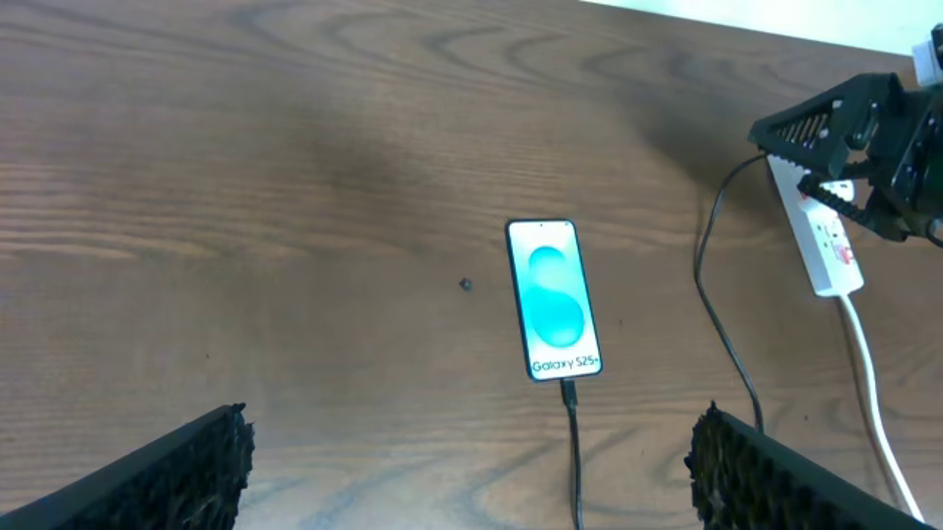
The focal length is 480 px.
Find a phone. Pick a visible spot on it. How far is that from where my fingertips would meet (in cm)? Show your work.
Where the fingertips would meet: at (470, 435), depth: about 9.5 cm
Phone: at (551, 292), depth: about 47.2 cm
Forward = object depth - fingertip depth = 47.2 - 9.5 = 37.7 cm
Right of the fingertips: about 7.6 cm
Down from the fingertips: about -0.8 cm
Total distance = sqrt(forward^2 + right^2 + down^2) = sqrt(37.7^2 + 7.6^2 + (-0.8)^2) = 38.5 cm
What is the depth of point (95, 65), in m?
0.42
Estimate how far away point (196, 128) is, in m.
0.43
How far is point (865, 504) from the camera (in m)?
0.06
